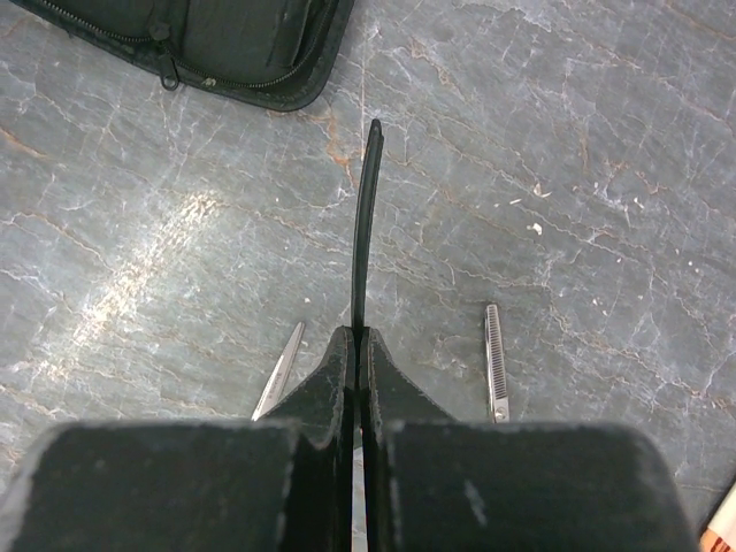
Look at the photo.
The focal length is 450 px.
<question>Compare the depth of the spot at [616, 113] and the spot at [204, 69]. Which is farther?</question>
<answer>spot at [616, 113]</answer>
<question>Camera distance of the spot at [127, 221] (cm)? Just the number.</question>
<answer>25.8</answer>
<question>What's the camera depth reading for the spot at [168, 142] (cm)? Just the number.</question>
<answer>26.0</answer>
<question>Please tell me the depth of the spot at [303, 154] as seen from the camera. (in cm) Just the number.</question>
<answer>27.1</answer>
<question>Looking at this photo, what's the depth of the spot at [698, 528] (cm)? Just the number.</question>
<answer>31.8</answer>
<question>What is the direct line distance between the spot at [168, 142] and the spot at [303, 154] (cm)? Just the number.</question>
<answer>7.8</answer>
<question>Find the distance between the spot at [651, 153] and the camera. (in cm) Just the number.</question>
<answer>30.5</answer>
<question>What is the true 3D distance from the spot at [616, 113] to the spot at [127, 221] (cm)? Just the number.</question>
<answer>32.0</answer>
